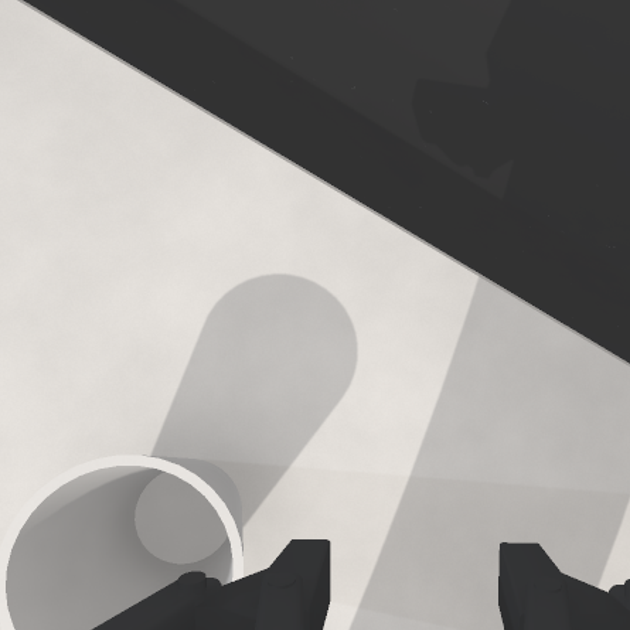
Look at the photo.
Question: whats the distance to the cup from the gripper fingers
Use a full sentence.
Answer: The gap between the jaw tips and the cup is about 16.6 cm.

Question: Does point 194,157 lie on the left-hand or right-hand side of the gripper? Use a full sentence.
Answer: Compared with the jaws, point 194,157 is off to the left.

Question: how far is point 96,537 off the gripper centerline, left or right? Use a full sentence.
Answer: Taken left-right from the claw, point 96,537 is located 11.6 cm left.

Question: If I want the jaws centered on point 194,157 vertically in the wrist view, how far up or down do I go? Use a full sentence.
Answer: To line the gripper up with point 194,157 in its own frame, it must move 10.8 cm up.

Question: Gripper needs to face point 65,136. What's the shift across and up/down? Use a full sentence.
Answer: To point right at point 65,136, I need to shift 15.6 cm left and 11.6 cm up.

